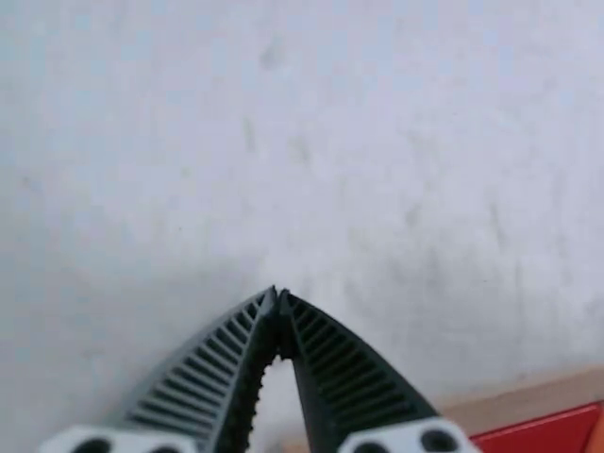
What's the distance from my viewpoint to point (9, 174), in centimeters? 12.8 centimeters
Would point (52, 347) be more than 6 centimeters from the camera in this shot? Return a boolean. True
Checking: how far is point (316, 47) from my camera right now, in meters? 0.152 meters
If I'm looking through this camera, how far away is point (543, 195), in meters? 0.158 meters
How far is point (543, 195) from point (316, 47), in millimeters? 99 millimeters
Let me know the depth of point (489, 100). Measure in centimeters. 16.0 centimeters
